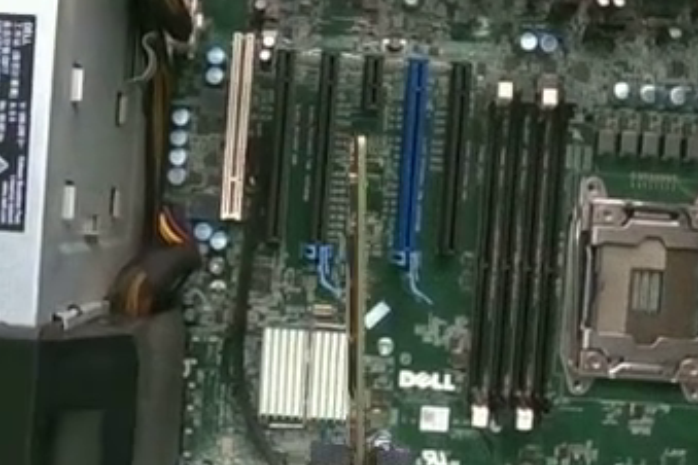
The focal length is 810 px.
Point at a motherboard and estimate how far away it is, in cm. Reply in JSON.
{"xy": [598, 225], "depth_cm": 38.0}
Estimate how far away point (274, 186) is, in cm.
37.6
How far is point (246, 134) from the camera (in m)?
0.368
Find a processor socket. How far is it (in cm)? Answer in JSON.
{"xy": [645, 311], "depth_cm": 38.2}
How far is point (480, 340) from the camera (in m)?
0.381
